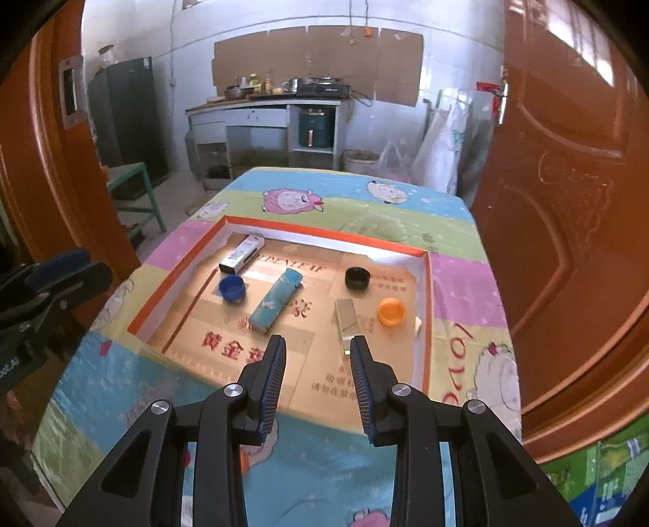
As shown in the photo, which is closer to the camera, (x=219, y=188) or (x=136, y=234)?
(x=136, y=234)

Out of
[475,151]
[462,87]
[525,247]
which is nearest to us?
[525,247]

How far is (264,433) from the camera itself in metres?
0.068

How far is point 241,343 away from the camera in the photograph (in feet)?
0.791

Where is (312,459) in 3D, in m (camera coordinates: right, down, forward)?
(-0.006, 0.148, 0.164)

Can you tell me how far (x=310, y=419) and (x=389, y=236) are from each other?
0.957 feet

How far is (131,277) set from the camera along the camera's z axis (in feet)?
0.981

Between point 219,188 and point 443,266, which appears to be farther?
point 219,188

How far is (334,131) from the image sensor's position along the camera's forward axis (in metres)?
1.449

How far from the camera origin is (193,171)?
6.779 feet

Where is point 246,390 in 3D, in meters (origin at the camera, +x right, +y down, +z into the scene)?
(-0.025, 0.039, 0.077)

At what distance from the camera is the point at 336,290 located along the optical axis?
29.0 cm

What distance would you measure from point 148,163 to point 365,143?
2192 millimetres

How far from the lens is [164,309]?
260 mm

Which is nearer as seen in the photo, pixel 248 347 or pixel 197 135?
pixel 248 347

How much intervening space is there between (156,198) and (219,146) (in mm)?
837

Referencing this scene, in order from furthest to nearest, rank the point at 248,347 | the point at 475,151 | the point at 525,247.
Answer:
the point at 475,151 → the point at 525,247 → the point at 248,347

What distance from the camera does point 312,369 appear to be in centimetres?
22.3

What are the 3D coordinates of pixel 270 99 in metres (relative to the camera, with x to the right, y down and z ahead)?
(-0.320, -1.159, 1.312)

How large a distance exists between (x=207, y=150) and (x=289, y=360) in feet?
6.879

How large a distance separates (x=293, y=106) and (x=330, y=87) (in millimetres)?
285

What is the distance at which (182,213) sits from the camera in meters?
1.687

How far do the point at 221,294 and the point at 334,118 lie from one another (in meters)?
1.603
